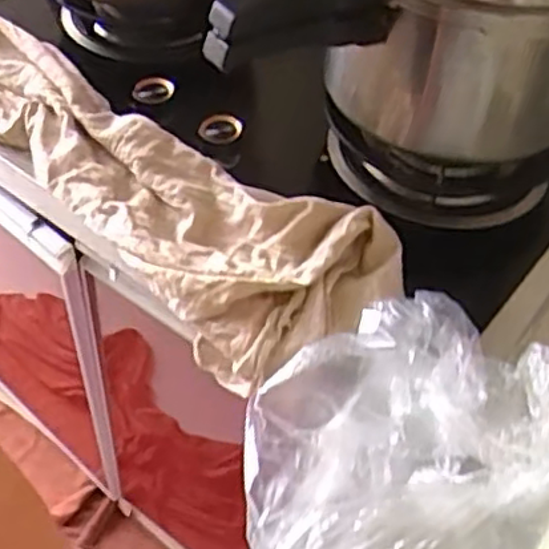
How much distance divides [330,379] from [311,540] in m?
0.112

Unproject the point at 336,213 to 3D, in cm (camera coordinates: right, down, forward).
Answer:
(5.5, -5.4, 68.6)

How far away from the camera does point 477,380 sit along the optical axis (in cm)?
57.3

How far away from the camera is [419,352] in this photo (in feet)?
1.871

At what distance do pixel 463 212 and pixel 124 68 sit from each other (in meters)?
0.409

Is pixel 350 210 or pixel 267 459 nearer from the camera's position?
pixel 267 459

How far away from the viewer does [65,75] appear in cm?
82.0

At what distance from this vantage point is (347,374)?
556mm

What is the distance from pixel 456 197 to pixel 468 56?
0.539 ft

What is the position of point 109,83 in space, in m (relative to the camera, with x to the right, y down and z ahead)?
(-0.177, -0.205, 0.819)

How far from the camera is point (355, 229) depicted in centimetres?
67.9

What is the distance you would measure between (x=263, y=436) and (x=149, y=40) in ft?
1.839

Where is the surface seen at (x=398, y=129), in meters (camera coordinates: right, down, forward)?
(0.131, -0.153, 0.818)

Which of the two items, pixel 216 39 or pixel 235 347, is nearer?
pixel 216 39

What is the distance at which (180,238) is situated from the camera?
70.6 cm

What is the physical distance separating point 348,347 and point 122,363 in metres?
1.030

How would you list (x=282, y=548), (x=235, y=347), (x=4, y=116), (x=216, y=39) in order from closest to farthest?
(x=282, y=548) → (x=216, y=39) → (x=235, y=347) → (x=4, y=116)

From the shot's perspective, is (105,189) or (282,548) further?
(105,189)

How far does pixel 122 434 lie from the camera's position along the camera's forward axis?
57.35 inches

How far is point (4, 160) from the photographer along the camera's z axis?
783mm

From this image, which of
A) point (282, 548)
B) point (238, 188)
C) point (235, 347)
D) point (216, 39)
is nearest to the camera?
point (282, 548)

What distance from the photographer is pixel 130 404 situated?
1.477m

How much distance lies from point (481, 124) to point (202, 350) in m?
0.334
